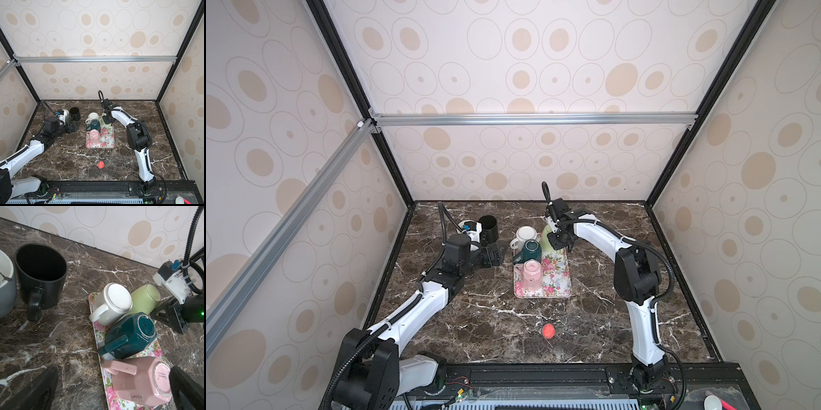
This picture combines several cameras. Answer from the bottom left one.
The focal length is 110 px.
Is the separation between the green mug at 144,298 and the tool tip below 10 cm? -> No.
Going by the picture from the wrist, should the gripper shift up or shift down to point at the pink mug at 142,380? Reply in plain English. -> The answer is down.
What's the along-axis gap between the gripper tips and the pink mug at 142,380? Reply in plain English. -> About 5.8 cm, forward only.
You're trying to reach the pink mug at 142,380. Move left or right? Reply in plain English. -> Right, as far as I can tell.
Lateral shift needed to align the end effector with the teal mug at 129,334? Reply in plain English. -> Roughly 3.4 cm to the right.
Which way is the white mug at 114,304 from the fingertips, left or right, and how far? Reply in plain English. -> From here, 0.4 cm to the right.
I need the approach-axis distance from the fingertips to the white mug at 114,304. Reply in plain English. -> That'd be 17.0 cm.
